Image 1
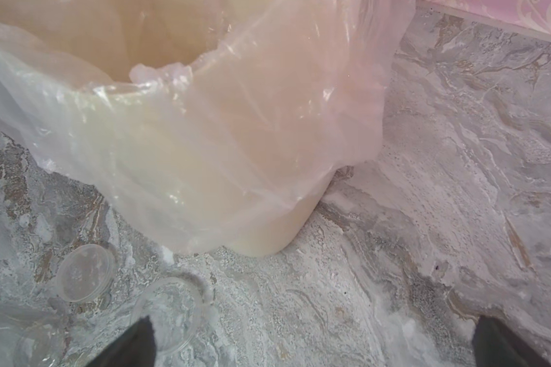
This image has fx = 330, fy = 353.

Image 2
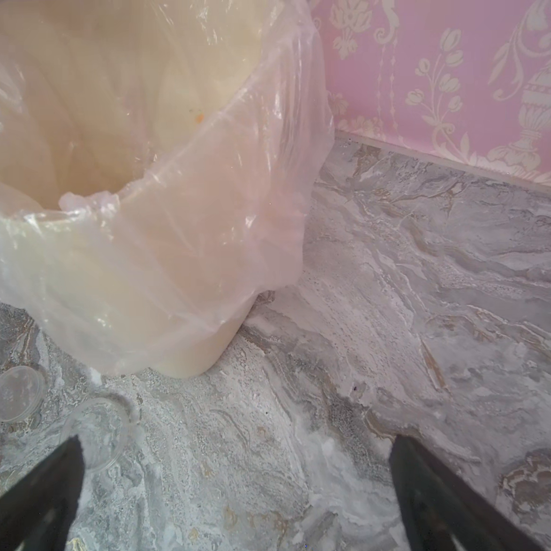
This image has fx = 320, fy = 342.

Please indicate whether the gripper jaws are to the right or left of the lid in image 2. Right.
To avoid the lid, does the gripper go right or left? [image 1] Right.
